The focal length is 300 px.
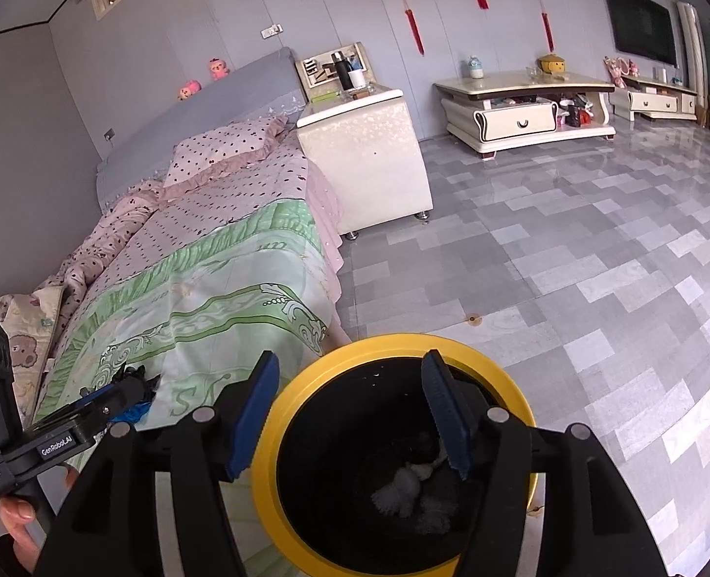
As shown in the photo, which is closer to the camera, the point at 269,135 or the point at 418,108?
the point at 269,135

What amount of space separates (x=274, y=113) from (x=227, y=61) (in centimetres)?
74.0

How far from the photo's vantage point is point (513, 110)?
1410 millimetres

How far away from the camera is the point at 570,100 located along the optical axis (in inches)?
56.17

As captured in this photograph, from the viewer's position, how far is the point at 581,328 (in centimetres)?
72.1

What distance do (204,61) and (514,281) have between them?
249.0 centimetres

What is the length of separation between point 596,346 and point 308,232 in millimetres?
886

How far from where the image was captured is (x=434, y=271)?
110.5cm

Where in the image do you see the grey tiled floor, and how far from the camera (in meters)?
(570, 274), 0.867 meters

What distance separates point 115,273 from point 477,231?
62.83 inches

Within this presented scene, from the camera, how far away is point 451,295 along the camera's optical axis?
3.270 ft

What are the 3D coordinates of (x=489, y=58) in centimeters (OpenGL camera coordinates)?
(107.8, 180.8, -168.9)

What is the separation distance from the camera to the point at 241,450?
0.08 m

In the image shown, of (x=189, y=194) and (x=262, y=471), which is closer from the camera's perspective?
(x=262, y=471)

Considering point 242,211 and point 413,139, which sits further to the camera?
point 413,139

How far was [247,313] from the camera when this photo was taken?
473 millimetres

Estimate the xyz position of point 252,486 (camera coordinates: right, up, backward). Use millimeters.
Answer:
(-101, -198, -238)

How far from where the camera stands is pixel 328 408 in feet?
1.13
